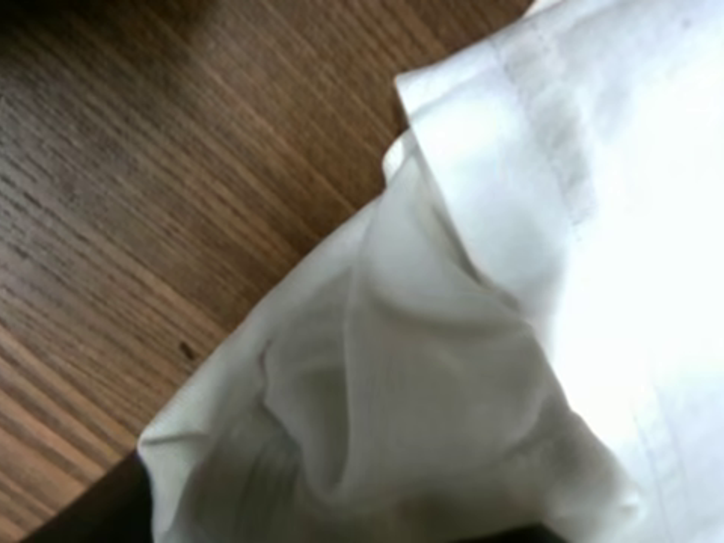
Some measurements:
the white cloth near (560,248) horizontal side vs hand	right
the white cloth near (560,248) vertical displacement from end effector boresight, wrist camera	up 4 cm
